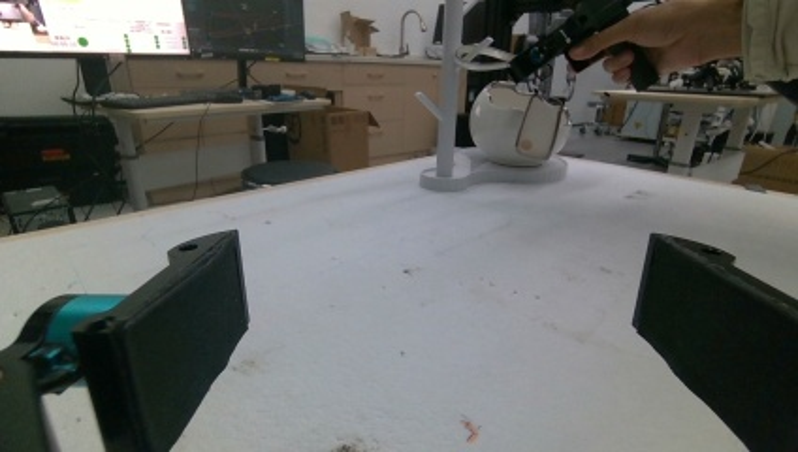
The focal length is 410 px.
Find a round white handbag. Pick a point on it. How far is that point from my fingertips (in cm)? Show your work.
Where the fingertips would meet: at (434, 253), depth ≈ 11.4 cm
Round white handbag: at (518, 121), depth ≈ 51.0 cm
Ahead = object depth − fingertip depth = 51.0 − 11.4 = 39.6 cm
Right of the fingertips ≈ 13.9 cm
Down from the fingertips ≈ -13.8 cm
Total distance = √(ahead² + right² + down²) = √(39.6² + 13.9² + (-13.8)²) = 44.2 cm
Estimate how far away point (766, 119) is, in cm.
265.4
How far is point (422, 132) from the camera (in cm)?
327.8
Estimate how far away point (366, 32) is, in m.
2.961
